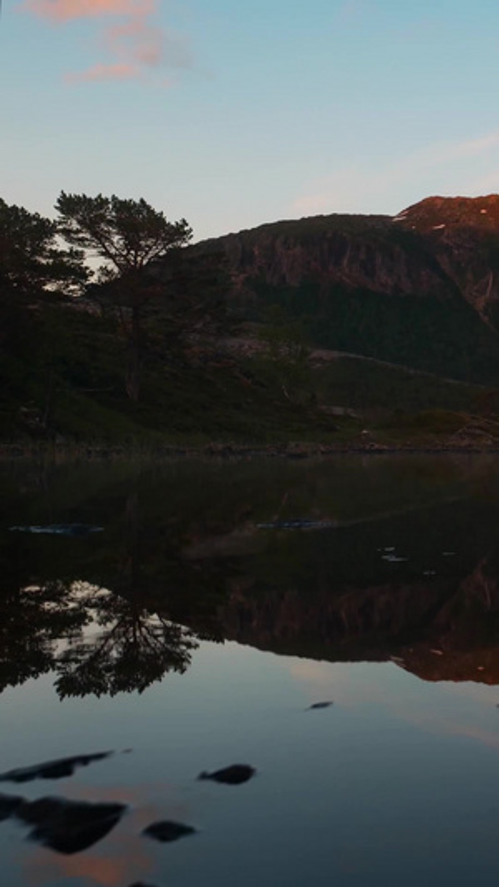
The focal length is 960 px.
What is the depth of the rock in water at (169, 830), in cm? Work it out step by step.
Edges: (142, 833), (195, 829)
Physical span ~ 33.1 cm
Apparent span = sqrt((195 - 142)**2 + (833 - 829)**2) = 53 px
Depth = focal length * physical span / apparent span = 960 * 33.1 / 53 = 599.5 cm
